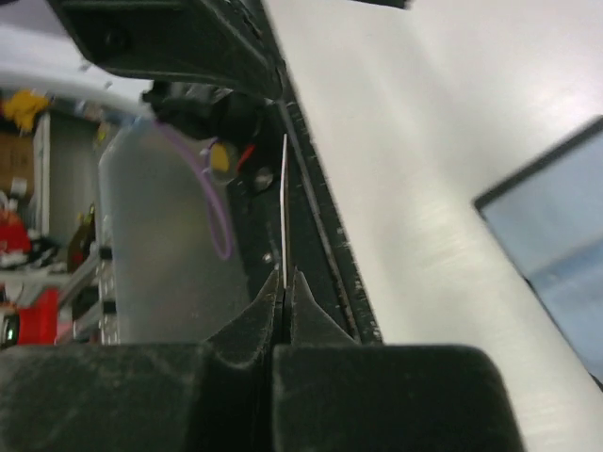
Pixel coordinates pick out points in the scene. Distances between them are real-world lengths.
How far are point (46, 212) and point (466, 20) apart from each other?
82.22 inches

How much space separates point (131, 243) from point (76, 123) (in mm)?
2338

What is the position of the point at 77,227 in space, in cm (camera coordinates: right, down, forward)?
(-140.0, -0.4, 226.8)

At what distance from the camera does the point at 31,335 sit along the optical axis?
2.743 ft

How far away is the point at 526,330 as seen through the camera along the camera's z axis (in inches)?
10.46

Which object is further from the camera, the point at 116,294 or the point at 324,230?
the point at 116,294

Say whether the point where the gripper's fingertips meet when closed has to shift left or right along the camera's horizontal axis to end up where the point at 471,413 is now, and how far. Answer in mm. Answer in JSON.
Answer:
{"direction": "right", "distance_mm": 20}

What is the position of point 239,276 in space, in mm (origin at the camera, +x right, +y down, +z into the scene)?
(-84, 63, 486)

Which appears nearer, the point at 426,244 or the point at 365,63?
the point at 426,244

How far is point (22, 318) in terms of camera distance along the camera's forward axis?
84.6 cm

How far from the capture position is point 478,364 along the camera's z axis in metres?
0.033

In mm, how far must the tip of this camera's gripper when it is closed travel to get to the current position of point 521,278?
209

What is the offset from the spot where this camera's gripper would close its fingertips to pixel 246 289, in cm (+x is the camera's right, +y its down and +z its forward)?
(-6.8, 5.9, 32.5)

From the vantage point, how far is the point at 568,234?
25.0 centimetres

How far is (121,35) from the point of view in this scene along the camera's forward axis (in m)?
0.130

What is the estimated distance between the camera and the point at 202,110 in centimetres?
40.9

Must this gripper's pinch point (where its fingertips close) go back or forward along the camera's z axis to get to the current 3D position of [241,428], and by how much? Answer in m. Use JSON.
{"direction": "back", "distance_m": 0.095}

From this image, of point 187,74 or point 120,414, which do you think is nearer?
point 120,414

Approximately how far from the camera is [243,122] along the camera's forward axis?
1.532ft

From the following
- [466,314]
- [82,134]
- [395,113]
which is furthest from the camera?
[82,134]

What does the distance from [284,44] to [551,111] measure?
34.2cm

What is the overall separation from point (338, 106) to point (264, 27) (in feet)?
0.696

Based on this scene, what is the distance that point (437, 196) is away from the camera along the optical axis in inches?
12.75

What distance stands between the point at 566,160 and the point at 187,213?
19.65 inches

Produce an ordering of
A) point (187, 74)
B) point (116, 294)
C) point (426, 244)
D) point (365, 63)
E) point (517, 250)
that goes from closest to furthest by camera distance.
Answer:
point (187, 74), point (517, 250), point (426, 244), point (365, 63), point (116, 294)

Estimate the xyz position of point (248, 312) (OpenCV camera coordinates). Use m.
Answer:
(-0.015, 0.022, 0.099)

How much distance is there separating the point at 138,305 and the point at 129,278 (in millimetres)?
68
